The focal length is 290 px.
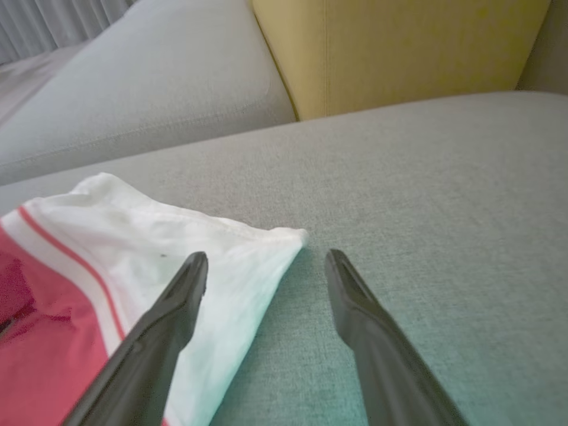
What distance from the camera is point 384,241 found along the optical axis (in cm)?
17.3

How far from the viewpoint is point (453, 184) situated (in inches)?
8.11

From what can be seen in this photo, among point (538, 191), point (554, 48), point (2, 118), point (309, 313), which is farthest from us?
point (2, 118)

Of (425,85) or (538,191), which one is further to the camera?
(425,85)

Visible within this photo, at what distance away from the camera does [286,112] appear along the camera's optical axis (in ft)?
1.633

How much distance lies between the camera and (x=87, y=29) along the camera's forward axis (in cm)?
297.9

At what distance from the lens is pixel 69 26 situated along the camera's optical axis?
115.15 inches

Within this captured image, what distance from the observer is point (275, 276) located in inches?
5.49

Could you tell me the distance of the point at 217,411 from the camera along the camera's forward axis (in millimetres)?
115

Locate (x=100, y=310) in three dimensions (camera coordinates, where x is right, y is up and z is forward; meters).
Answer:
(-0.094, -0.050, 0.138)

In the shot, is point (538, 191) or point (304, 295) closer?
point (304, 295)

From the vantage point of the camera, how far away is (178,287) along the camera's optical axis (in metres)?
0.085

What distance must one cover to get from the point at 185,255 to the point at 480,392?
0.466 ft

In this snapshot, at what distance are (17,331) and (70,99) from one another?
1.682 feet

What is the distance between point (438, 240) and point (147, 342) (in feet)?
0.527

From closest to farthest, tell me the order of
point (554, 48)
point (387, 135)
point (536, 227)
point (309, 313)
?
point (309, 313) → point (536, 227) → point (387, 135) → point (554, 48)

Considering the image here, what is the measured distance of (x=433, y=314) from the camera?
0.139 m

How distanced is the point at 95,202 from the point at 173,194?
7.7 centimetres

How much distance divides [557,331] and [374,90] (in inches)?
13.69

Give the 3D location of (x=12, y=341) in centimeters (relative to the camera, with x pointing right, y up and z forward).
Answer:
(-13.8, -6.5, 12.9)

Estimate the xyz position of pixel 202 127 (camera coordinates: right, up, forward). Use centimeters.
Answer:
(-12.6, 13.0, 44.7)

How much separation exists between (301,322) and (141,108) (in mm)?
447

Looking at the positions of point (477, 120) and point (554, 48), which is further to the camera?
point (554, 48)
